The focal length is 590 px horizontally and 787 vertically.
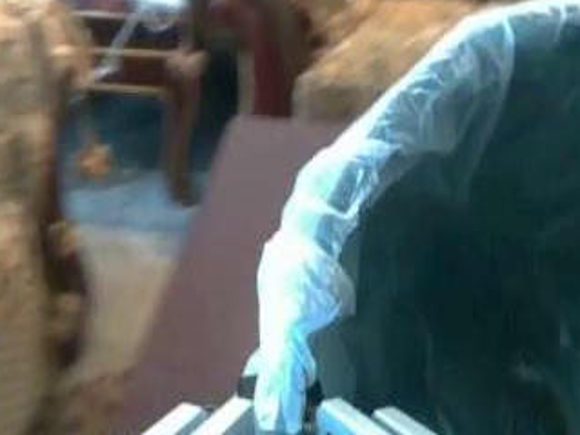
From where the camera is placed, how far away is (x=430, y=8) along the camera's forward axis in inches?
73.64

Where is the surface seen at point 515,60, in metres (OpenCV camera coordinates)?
(0.075, -0.040, 0.203)

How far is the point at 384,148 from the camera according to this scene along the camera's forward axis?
0.590ft

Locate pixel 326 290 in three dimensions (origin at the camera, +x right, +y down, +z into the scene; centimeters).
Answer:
(1.0, 1.5, 16.8)

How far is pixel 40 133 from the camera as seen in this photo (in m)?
1.140

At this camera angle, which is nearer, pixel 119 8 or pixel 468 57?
pixel 468 57

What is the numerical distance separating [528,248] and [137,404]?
50.7 cm

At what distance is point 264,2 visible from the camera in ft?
5.017

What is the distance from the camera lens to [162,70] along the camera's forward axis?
1.698 m

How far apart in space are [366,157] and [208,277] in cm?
67.2

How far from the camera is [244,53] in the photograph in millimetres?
1594

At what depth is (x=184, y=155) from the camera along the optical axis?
182.9cm

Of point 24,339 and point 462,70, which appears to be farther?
point 24,339

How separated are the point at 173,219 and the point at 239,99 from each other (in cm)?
37.9

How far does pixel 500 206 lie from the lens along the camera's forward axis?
0.242 m

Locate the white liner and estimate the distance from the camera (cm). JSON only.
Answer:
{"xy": [313, 279], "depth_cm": 16.7}

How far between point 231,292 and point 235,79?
0.932 metres

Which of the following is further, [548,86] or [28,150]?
[28,150]
